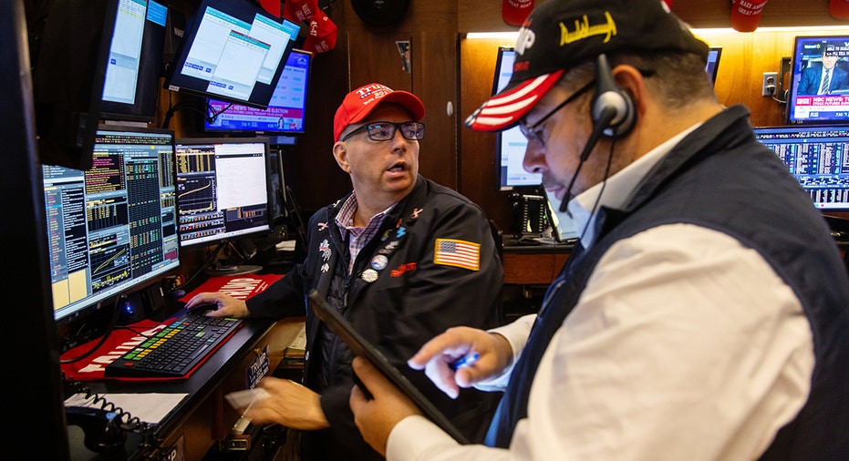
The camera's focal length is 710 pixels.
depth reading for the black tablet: 94.6 centimetres
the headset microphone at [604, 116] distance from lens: 85.2 centimetres
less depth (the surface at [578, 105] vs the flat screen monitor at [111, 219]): the surface at [578, 105]
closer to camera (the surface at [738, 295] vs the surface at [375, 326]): the surface at [738, 295]
